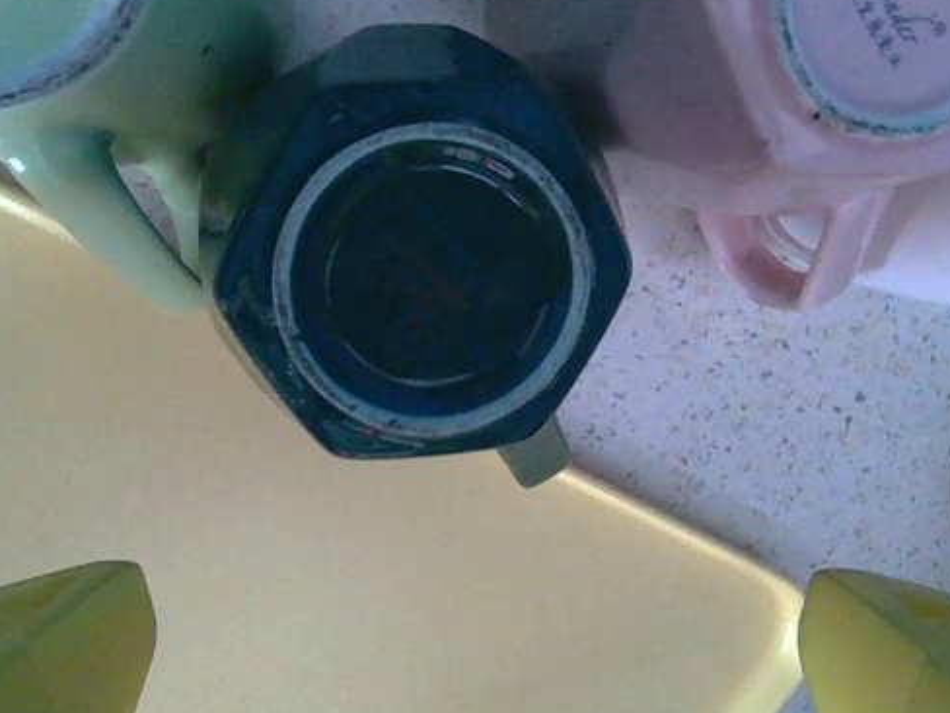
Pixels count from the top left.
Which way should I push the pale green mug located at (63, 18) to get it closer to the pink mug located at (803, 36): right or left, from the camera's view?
right
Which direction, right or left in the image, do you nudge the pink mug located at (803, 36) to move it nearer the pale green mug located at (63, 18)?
left
